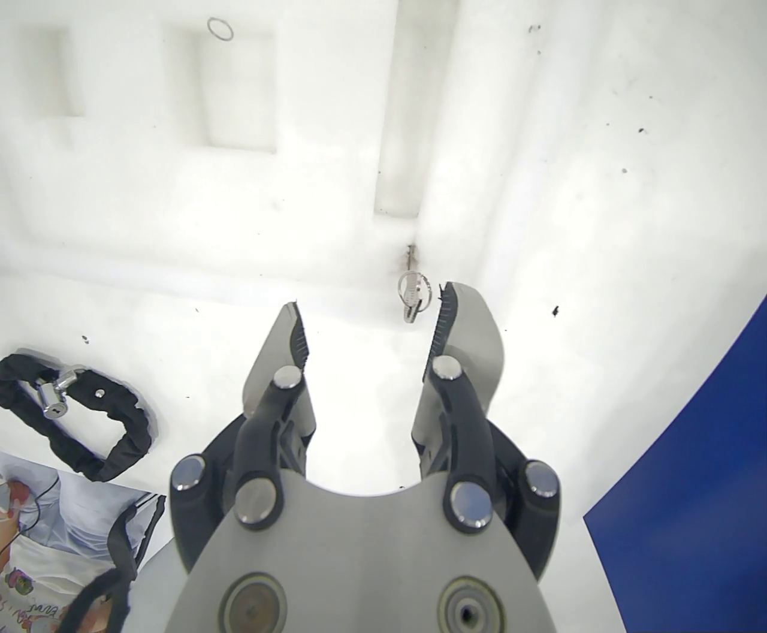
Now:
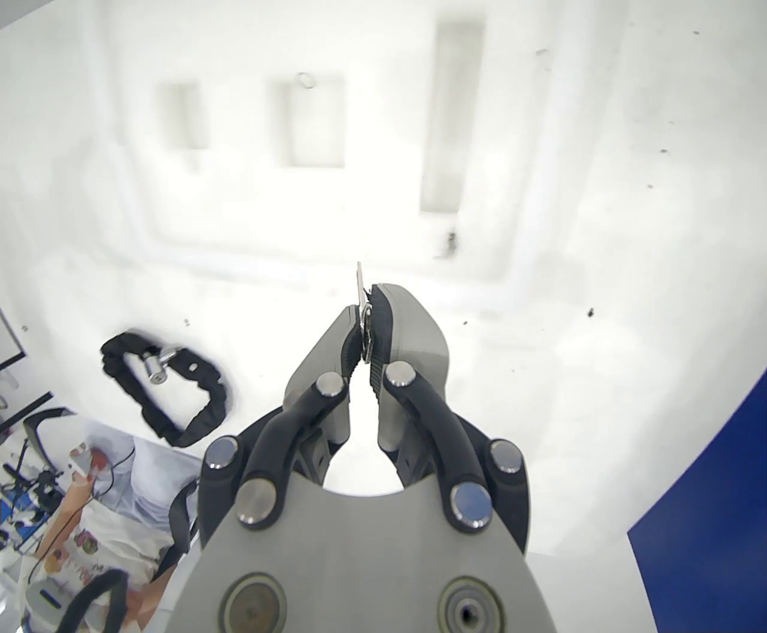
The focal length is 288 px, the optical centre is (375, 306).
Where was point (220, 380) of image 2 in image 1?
[138, 404]
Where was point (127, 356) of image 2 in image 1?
[20, 382]
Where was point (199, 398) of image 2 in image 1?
[114, 428]
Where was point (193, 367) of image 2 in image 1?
[99, 393]
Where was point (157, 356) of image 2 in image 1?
[53, 383]
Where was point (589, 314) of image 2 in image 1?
[554, 313]
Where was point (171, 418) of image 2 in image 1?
[88, 448]
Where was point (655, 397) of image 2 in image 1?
[616, 391]
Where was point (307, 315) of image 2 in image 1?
[236, 325]
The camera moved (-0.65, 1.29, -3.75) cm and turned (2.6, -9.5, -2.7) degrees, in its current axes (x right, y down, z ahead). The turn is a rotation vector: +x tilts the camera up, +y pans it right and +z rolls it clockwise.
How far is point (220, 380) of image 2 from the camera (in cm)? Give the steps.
Match in image 1: (138, 404)
Lens distortion: too large to triangulate
Estimated depth: about 36.3 cm
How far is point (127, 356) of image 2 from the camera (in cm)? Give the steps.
Match in image 1: (20, 382)
Lens distortion: too large to triangulate
Estimated depth: about 39.2 cm
